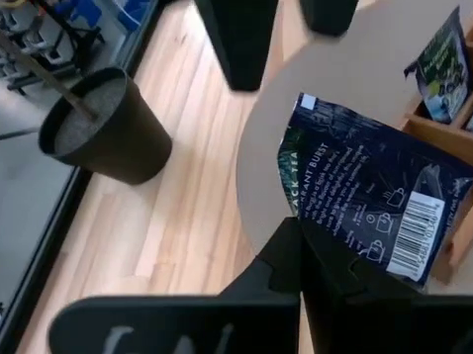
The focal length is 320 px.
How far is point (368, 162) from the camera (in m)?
0.105
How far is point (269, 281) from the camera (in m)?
0.064
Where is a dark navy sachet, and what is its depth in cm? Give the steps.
Location: (367, 212)
Opposite edges: (280, 147), (451, 230)
Size in the image = sqrt((451 - 280)**2 + (230 - 147)**2) = 190 px
Real size ~ 6.7 cm
Distance from the camera = focal length * real size / size in the image = 320 * 6.7 / 190 = 11.3 cm
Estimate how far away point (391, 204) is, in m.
0.109
